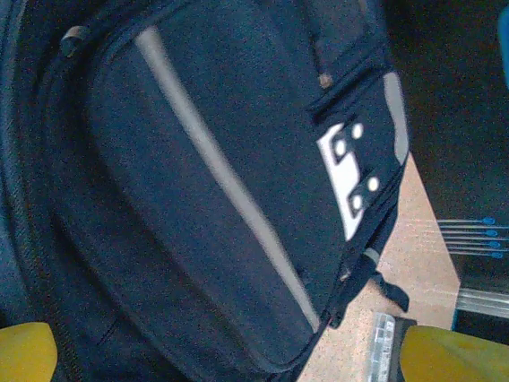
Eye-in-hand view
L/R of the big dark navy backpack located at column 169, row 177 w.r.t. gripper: left
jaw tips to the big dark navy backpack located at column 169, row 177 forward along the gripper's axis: 3.9 in
